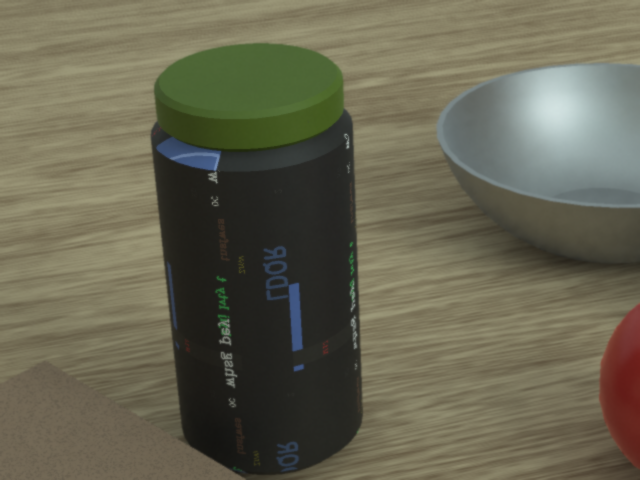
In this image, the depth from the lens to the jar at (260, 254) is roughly 51 cm.
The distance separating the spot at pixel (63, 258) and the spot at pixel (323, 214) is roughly 25 cm.
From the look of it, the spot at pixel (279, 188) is 50 cm from the camera.
